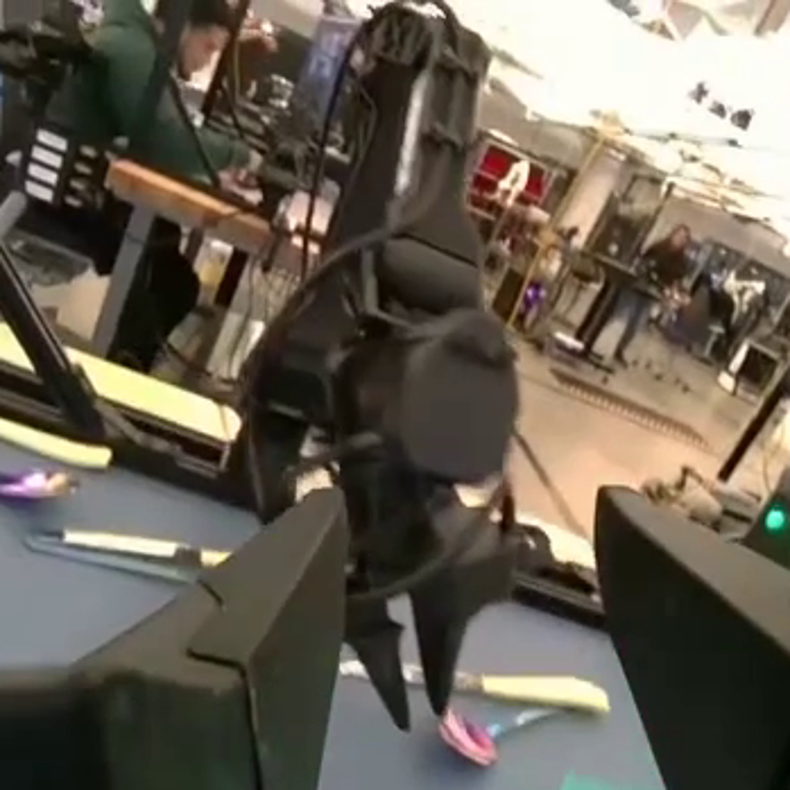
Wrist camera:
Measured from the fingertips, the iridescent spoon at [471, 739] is 39.2 centimetres away.
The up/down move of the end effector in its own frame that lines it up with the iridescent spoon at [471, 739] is 29.5 centimetres down.
